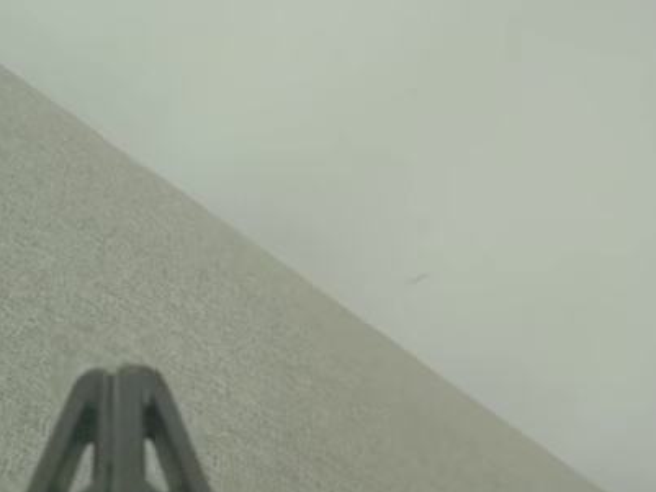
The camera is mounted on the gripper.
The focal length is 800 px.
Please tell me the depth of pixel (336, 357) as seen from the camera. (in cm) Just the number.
42.3
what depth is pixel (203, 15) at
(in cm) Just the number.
59.9
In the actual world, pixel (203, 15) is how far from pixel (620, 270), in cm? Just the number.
38.9
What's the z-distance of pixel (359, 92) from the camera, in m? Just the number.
0.637
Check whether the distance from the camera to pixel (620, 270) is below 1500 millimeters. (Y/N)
Y
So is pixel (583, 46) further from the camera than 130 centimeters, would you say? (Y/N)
N
